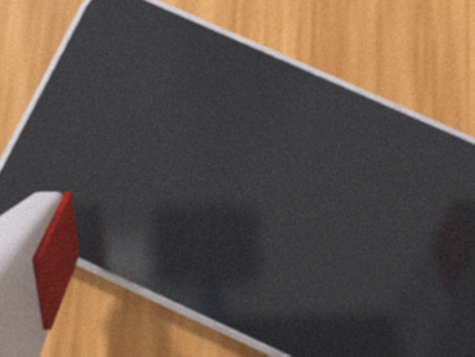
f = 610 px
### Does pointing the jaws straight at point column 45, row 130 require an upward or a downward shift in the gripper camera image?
Up.

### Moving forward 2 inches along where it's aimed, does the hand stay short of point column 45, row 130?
No.

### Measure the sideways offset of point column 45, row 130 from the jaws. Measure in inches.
Left 2.4 inches.

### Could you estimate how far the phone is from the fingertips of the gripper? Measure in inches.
0.6 inches.

